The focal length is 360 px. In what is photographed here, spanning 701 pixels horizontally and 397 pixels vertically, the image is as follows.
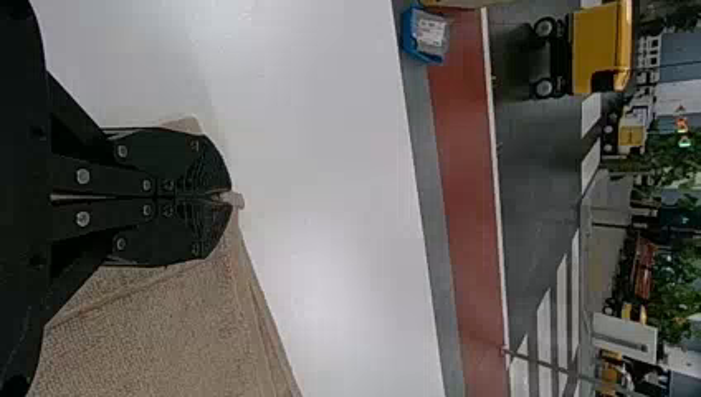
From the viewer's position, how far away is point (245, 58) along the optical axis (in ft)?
0.823

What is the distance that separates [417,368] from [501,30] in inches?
119.54

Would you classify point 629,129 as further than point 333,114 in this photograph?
Yes

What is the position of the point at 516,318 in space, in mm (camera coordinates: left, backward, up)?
(-1640, -3518, -1200)

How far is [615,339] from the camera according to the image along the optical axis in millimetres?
6031

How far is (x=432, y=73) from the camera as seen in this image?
6.614 ft

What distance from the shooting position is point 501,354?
322.7 centimetres

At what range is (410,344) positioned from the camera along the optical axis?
0.430 m

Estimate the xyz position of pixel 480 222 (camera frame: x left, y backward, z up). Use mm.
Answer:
(-968, -2673, -190)

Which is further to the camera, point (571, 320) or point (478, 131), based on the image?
point (571, 320)

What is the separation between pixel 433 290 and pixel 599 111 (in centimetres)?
671.8

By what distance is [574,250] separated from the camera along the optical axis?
18.524 ft

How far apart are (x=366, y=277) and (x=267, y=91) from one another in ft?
0.659

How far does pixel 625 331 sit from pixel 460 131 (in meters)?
5.955

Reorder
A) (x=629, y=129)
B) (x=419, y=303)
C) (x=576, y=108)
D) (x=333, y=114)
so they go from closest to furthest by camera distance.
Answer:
(x=333, y=114)
(x=419, y=303)
(x=576, y=108)
(x=629, y=129)

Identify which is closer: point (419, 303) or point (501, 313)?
point (419, 303)

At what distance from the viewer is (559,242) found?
481.3cm

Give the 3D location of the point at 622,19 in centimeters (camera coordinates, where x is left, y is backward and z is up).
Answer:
(-224.0, -292.2, 146.8)

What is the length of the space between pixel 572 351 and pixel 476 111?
5471 millimetres

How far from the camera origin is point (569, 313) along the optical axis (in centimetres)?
558.2

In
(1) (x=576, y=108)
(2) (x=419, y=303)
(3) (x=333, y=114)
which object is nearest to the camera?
(3) (x=333, y=114)

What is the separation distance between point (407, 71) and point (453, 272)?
1316 mm

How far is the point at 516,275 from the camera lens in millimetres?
3448
